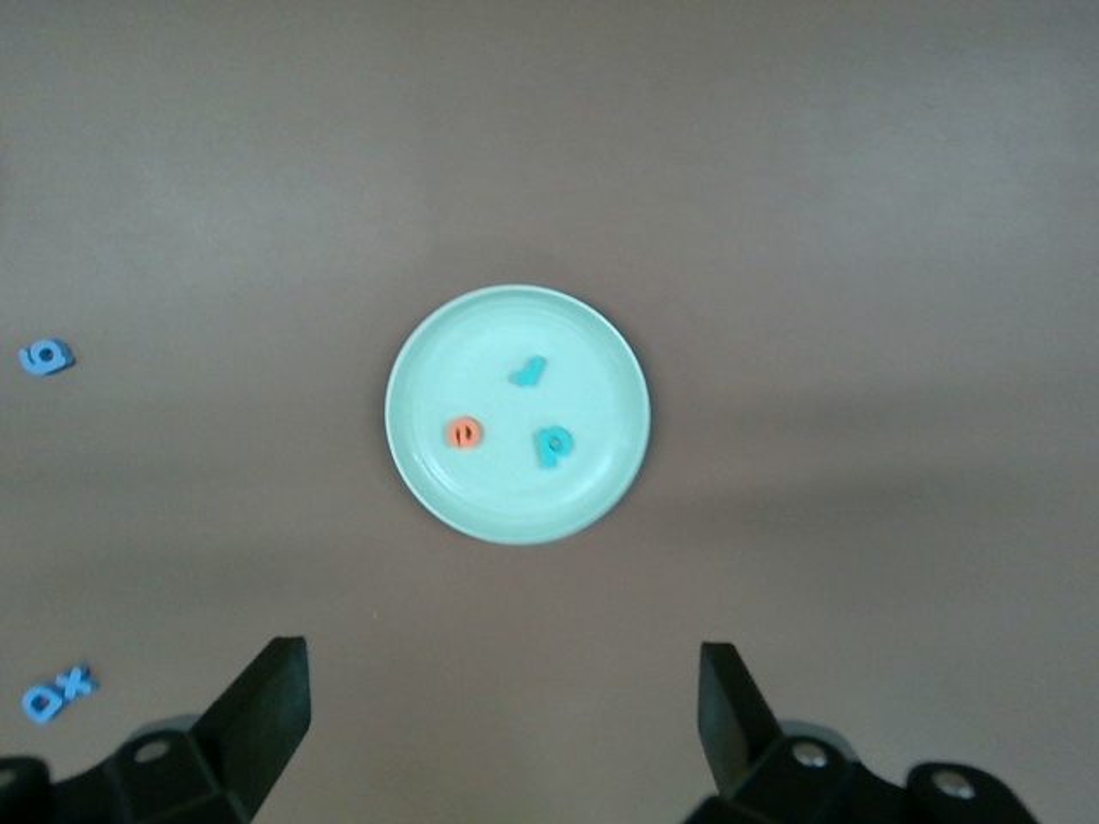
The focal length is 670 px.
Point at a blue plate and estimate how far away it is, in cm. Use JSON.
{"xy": [517, 395], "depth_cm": 51.9}
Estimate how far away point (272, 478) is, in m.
0.535
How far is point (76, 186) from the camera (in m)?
0.492
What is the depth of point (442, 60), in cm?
47.8
